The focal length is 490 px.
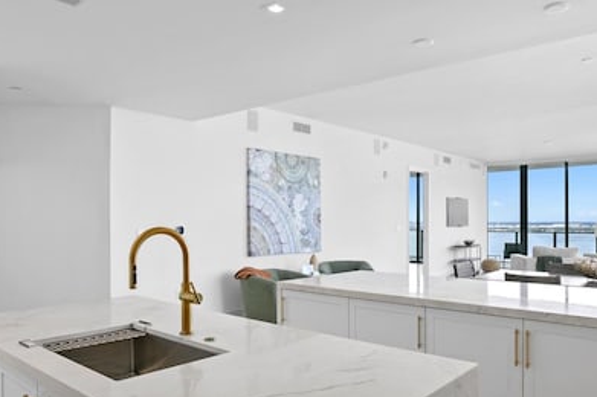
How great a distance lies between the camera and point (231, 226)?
5.87 meters

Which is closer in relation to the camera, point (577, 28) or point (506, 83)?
point (577, 28)

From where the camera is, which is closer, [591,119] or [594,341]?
[594,341]

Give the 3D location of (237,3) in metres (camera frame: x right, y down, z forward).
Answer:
(-0.31, -1.00, 2.61)

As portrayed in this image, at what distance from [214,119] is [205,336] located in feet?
14.1

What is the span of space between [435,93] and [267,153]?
7.15 ft

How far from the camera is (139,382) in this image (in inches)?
51.0

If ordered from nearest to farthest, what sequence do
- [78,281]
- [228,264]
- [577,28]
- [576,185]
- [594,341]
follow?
[594,341]
[577,28]
[78,281]
[228,264]
[576,185]

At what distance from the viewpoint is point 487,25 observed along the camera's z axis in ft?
9.17

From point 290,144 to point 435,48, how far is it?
11.9 ft

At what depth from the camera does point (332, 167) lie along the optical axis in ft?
23.9

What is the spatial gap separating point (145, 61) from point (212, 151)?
7.36ft

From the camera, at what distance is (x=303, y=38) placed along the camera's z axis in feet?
10.1

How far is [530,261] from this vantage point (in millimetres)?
6775

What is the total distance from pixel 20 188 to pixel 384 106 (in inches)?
157

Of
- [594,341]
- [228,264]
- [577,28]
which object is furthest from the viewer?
[228,264]

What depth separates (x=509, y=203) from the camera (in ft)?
39.6

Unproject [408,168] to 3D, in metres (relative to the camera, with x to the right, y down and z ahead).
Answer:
(2.03, -0.54, 8.96)

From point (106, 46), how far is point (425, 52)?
2.07 m

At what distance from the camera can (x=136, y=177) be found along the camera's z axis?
5.12 m

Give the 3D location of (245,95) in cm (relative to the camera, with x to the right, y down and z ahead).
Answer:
(-46, -91, 446)

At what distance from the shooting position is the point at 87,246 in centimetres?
484

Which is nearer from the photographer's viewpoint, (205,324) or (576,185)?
(205,324)
